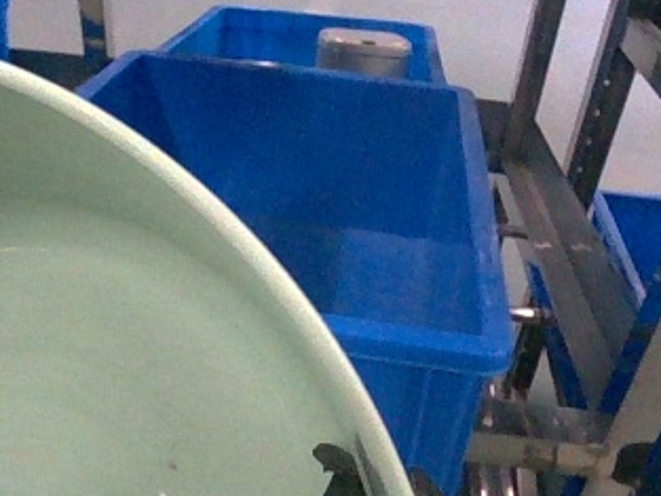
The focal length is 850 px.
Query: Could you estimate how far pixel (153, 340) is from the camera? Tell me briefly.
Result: From where the picture was taken, pixel (153, 340) is about 10.3 cm away.
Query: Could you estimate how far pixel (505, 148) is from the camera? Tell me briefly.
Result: From where the picture was taken, pixel (505, 148) is about 125.7 cm away.
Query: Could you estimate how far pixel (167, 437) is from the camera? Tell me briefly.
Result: From where the picture was taken, pixel (167, 437) is about 10.6 cm away.
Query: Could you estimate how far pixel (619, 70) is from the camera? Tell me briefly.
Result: From where the picture was taken, pixel (619, 70) is about 128.4 cm away.
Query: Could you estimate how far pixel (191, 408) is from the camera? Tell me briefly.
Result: From where the picture was taken, pixel (191, 408) is about 10.3 cm away.
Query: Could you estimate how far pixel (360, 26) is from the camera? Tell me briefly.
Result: From where the picture was taken, pixel (360, 26) is about 136.3 cm away.
